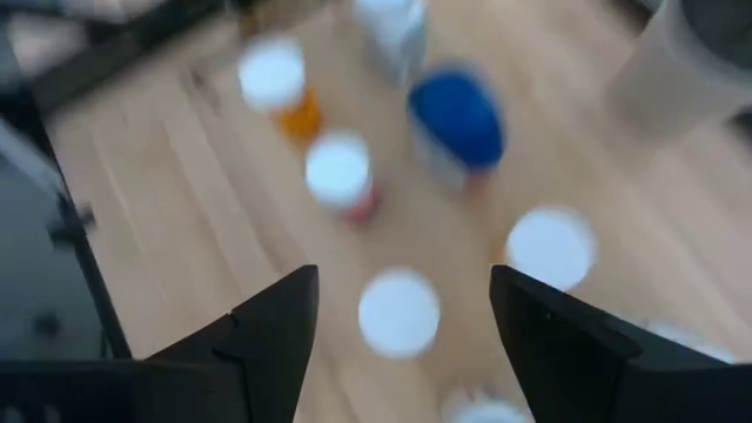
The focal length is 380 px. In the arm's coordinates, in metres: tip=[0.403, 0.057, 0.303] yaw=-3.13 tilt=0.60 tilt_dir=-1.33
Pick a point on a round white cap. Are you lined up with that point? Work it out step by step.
Round white cap: pixel (273, 65)
Where the gripper would land if lowered vertically: (420, 290)
Gap right in the image ≈ -0.094 m
Gap up in the image ≈ 0.147 m
Image right, in the arm's axes = (cos(yaw), sin(yaw)) = (cos(-3.13), sin(-3.13)) = (-1.000, -0.012)
Image up, in the arm's axes = (-sin(yaw), cos(yaw)) = (0.012, -1.000)
Move = gap right · image right + gap up · image up = -0.094 · (-1.000, -0.012) + 0.147 · (0.012, -1.000) = (0.096, -0.146) m
Goal = tip + move = (0.403, 0.057) + (0.096, -0.146) = (0.499, -0.089) m
Length of the move = √(0.096² + (-0.146)²) = 0.175 m
Lined up (within 0.02 m)? 0.175 ≥ 0.02, so no
